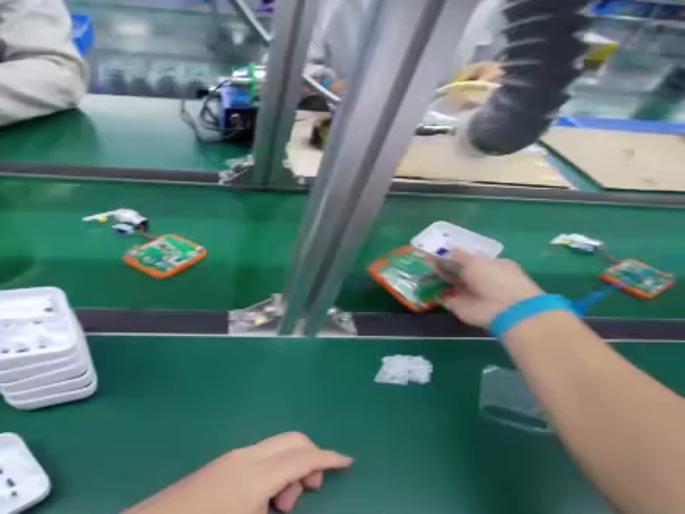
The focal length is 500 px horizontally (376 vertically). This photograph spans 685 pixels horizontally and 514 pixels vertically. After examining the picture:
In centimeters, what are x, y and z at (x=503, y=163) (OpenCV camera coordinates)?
(23.5, -18.2, 85.0)

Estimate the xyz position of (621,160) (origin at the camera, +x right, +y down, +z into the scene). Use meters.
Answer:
(0.489, -0.221, 1.051)

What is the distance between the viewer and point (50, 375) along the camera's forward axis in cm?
31.3

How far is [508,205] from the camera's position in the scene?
2.994ft

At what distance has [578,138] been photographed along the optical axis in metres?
1.119

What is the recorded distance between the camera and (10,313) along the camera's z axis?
32.1cm

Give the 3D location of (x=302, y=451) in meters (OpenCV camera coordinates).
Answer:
(-0.025, 0.168, 0.306)

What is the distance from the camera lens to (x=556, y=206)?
937 mm

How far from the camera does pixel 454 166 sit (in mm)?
794

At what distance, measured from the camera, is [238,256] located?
83.9cm

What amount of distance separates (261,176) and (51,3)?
50.8 centimetres

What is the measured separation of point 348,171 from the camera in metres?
0.320

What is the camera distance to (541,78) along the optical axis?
58.0 centimetres
